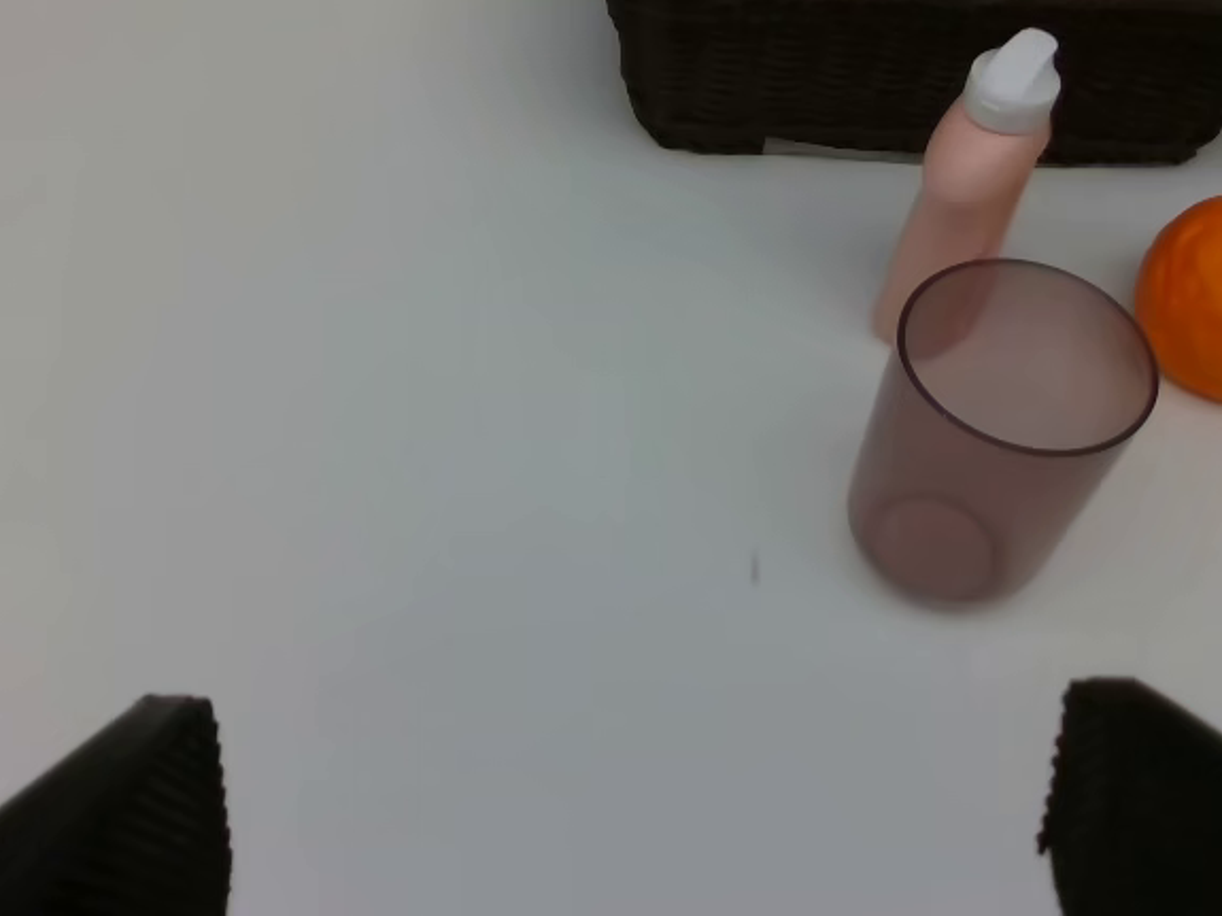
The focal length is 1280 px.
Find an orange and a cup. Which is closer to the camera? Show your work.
Orange: at (1201, 298), depth ≈ 43.5 cm
Cup: at (1019, 389), depth ≈ 38.0 cm
Comparison: 38.0 < 43.5
Answer: cup
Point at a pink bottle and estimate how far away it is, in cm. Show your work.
Location: (985, 149)
Endpoints: (923, 168), (1014, 208)
Size in the image = √((1014 − 923)² + (208 − 168)²) = 99 px
Actual size ≈ 3.3 cm
Distance from the camera = focal length × actual size / size in the image = 1280 × 3.3 / 99 = 42.7 cm
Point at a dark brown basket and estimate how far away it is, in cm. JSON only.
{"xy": [829, 22], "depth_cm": 45.9}
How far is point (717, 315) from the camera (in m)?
0.479
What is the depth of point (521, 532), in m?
0.420
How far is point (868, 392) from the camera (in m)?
0.462
